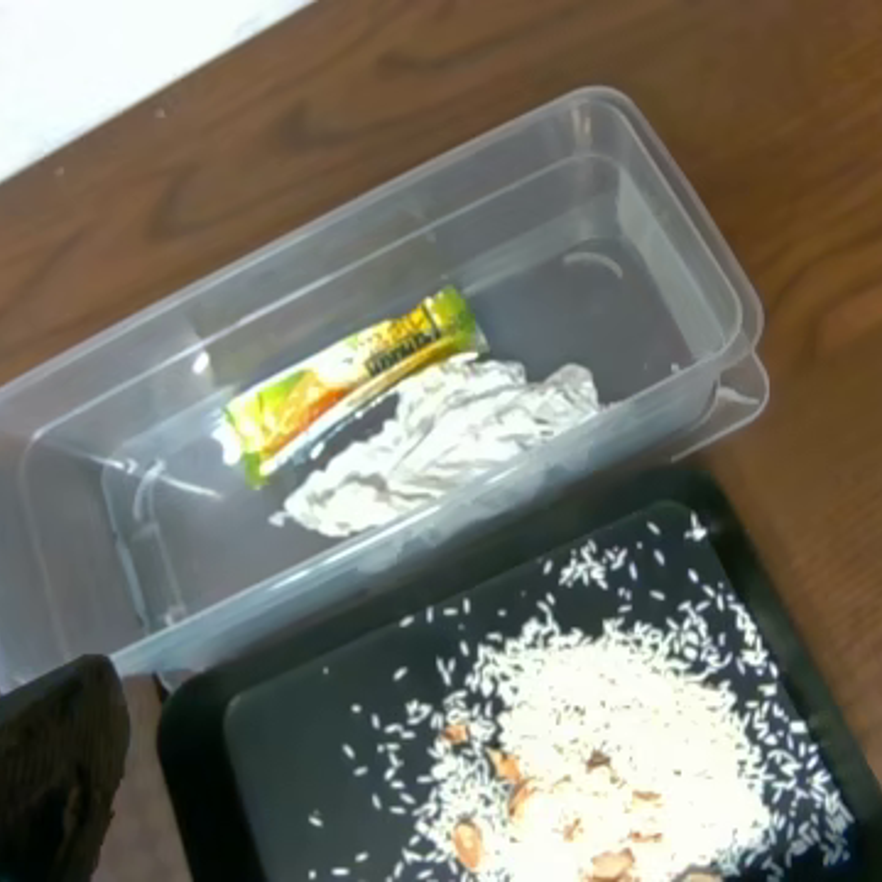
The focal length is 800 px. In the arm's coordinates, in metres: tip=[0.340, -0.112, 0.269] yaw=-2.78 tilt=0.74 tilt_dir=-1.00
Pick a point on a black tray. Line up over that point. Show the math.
Black tray: pixel (221, 736)
Going straight down, the gripper lands at: (623, 690)
Gap right in the picture ~ -0.190 m
Gap up in the picture ~ -0.022 m
Picture right, in the arm's axes = (cos(yaw), sin(yaw)) = (cos(-2.78), sin(-2.78)) = (-0.935, -0.354)
Picture up, in the arm's axes = (-sin(yaw), cos(yaw)) = (0.354, -0.935)
Move = gap right * picture right + gap up * picture up = -0.190 * (-0.935, -0.354) + (-0.022) * (0.354, -0.935) = (0.170, 0.088) m
New position = tip + move = (0.340, -0.112) + (0.170, 0.088) = (0.510, -0.024) m
Distance to move = sqrt(0.170**2 + 0.088**2) = 0.191 m
Lined up to begin with (within 0.02 m)? 0.191 >= 0.02, so no
